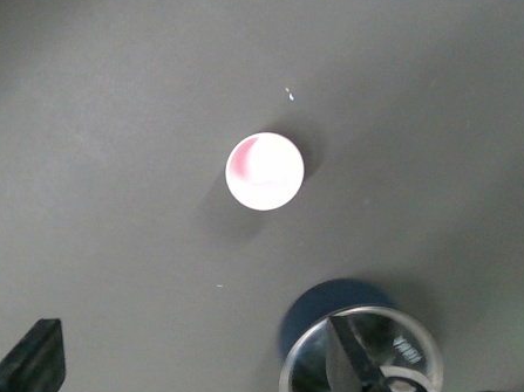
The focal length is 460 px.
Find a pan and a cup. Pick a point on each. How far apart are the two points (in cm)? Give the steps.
Pan: at (387, 331), depth: about 47.5 cm
Cup: at (264, 171), depth: about 50.6 cm
Difference across the image: about 21.1 cm
Depth difference = 50.6 - 47.5 = 3.1 cm
Total distance = sqrt(difference across the image^2 + depth difference^2) = sqrt(21.1^2 + 3.1^2) = 21.3 cm
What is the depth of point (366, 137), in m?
0.526
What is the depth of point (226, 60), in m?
0.506
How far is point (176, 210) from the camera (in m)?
0.534
